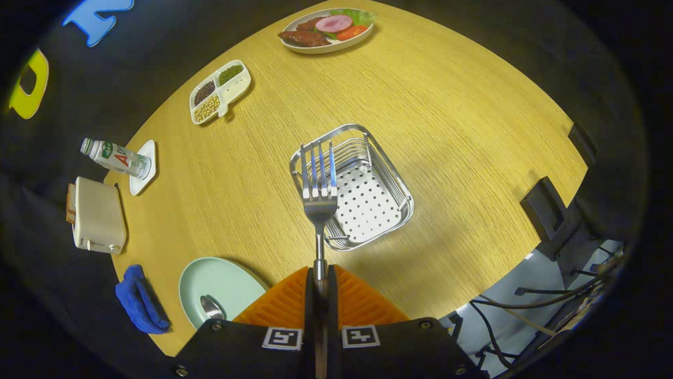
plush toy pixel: Not in this picture.
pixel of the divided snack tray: (220, 91)
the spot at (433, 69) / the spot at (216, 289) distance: 54.0 cm.
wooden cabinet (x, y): Can't see any wooden cabinet.
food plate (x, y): (327, 31)
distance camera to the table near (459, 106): 27.1 cm.
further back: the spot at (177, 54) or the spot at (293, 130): The spot at (177, 54).
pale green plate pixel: (222, 282)
